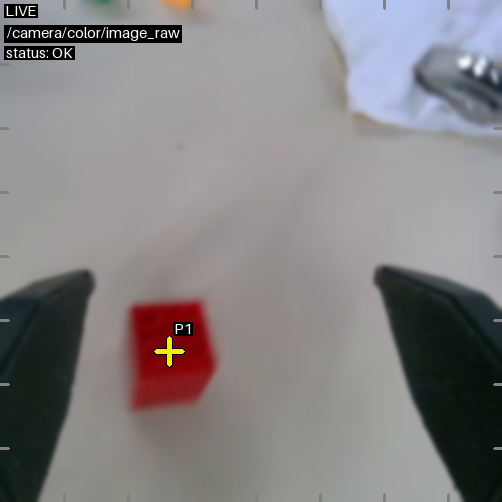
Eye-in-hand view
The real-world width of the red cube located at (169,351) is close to 32 mm.
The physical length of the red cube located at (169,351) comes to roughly 45 mm.
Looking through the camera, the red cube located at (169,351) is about 164 mm away.
